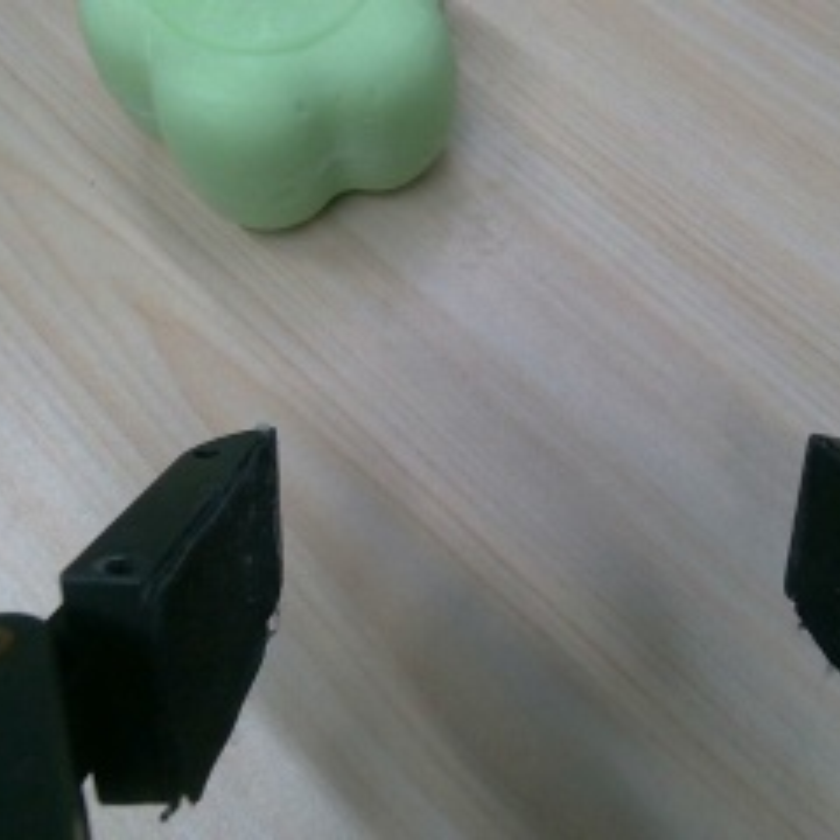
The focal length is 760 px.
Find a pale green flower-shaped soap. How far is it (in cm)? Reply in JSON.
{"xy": [295, 92], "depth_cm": 12.0}
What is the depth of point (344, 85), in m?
0.12
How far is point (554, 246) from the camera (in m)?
0.15
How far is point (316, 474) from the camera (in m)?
0.14
